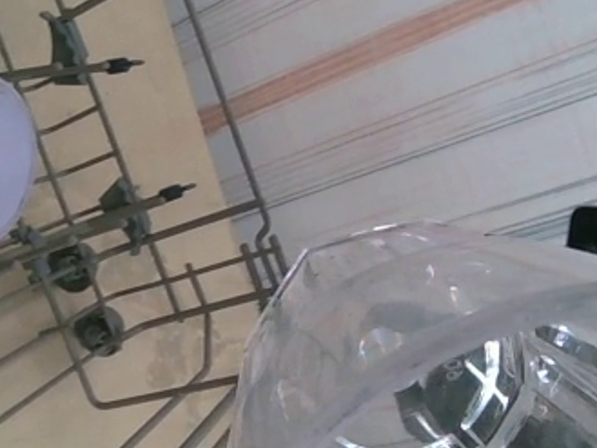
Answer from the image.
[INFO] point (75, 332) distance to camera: 457 mm.
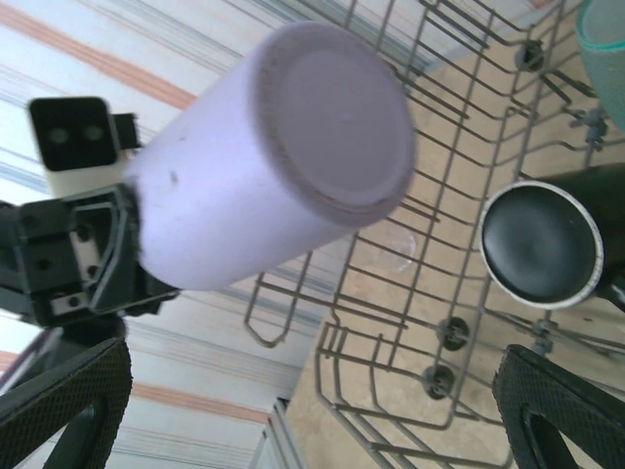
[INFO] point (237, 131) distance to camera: 99 mm.
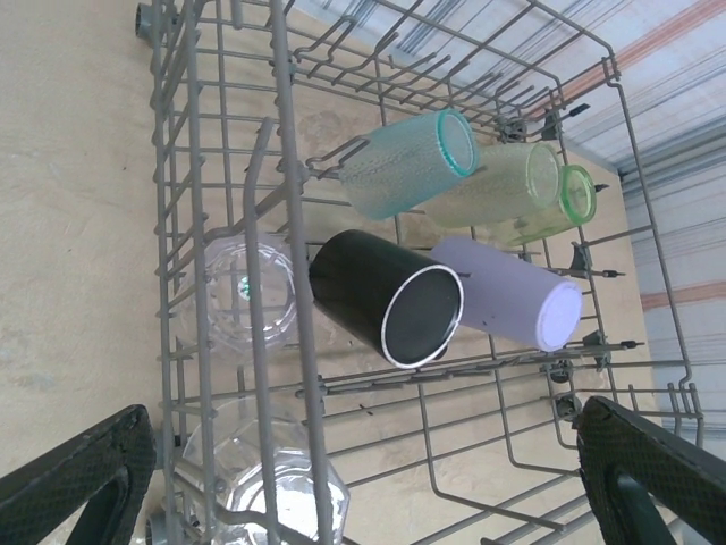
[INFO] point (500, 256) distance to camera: 396 mm.
